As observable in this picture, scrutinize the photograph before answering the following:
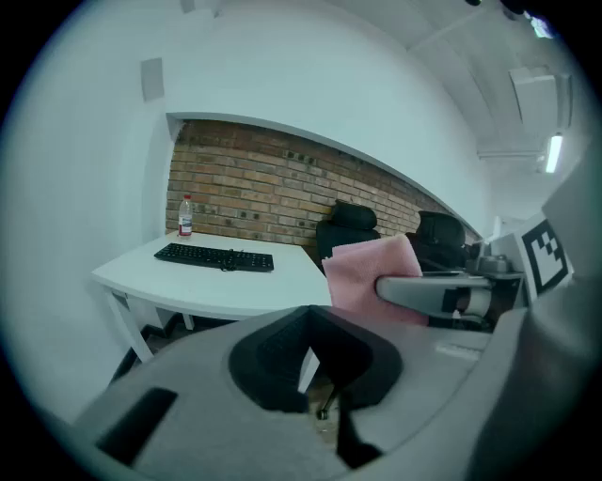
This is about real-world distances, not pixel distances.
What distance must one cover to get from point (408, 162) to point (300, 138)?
33.22 inches

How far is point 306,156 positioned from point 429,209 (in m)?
1.494

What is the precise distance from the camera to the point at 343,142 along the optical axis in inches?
28.61

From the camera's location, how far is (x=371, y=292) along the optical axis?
5.49 inches

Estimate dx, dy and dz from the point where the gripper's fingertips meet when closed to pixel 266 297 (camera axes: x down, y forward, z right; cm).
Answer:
(11.1, 25.9, -11.5)

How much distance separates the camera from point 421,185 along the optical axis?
98.2 cm

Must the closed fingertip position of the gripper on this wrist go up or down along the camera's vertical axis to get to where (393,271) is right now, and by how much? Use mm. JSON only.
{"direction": "up", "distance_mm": 19}

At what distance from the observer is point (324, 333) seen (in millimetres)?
84

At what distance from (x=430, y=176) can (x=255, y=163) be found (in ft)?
4.832

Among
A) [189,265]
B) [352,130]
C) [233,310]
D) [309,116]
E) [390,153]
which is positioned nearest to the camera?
[233,310]

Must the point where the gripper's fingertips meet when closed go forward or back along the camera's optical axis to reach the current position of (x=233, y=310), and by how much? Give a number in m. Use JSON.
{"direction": "forward", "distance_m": 0.190}

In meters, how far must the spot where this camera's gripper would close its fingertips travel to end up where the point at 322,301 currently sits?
0.321

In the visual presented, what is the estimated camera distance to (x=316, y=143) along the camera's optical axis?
82.7 centimetres

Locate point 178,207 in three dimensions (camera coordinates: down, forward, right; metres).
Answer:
(-0.190, 0.683, -0.774)

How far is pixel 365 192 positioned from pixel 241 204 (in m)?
0.882

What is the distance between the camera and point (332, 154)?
87.4cm

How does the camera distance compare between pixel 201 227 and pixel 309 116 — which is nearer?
pixel 309 116

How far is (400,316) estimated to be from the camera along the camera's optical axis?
12.0 cm

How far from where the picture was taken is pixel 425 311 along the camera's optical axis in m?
0.092

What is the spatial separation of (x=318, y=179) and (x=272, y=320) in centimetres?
92.7

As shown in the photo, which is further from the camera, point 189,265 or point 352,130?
point 352,130

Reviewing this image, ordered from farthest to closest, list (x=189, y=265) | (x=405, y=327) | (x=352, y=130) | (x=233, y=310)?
1. (x=352, y=130)
2. (x=189, y=265)
3. (x=233, y=310)
4. (x=405, y=327)

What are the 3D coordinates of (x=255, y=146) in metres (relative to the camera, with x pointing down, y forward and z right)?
(-0.554, 0.736, -0.299)

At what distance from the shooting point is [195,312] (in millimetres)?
270

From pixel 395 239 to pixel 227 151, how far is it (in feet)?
3.097

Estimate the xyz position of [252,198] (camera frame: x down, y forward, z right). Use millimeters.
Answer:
(-239, 807, -318)

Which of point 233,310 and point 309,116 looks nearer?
point 233,310
